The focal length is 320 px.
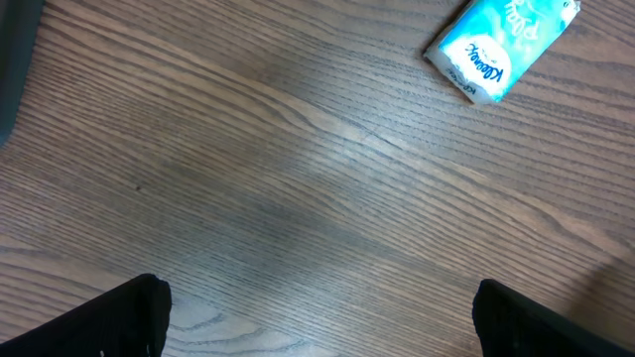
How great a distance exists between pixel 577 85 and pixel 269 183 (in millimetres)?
225

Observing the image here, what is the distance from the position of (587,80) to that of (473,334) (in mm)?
202

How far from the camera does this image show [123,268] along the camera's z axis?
0.224 meters

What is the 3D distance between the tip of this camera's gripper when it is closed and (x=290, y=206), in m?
0.131

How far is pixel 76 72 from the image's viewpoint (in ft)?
0.669

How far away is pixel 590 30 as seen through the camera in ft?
0.715

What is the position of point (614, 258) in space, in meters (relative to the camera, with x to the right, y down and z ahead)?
(0.225, 0.060, 0.243)

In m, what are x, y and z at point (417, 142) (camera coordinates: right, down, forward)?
(0.068, -0.025, 0.222)

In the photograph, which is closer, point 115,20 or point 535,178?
point 115,20

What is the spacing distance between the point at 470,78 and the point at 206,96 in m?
0.165

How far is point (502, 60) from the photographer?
0.189m

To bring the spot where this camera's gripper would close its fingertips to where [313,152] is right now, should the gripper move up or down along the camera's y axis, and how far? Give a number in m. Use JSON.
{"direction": "up", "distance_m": 0.052}

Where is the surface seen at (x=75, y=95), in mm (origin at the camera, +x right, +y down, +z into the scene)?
(-156, -54, 206)

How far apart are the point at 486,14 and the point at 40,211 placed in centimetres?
31.0

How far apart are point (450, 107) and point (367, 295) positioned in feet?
0.478

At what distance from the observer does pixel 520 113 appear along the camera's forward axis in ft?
0.732

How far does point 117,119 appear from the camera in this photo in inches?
8.23

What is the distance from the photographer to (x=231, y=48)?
0.207m

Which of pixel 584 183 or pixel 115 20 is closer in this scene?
pixel 115 20

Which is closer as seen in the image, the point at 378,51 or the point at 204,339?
the point at 378,51

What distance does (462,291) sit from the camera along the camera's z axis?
24.0 cm

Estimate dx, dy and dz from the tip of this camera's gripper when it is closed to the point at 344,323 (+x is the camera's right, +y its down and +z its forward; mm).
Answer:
(20, 74, 143)

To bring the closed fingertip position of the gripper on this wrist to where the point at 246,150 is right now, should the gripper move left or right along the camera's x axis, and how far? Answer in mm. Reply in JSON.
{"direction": "left", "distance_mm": 47}

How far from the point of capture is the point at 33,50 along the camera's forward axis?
7.89 inches

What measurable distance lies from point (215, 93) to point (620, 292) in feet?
1.099
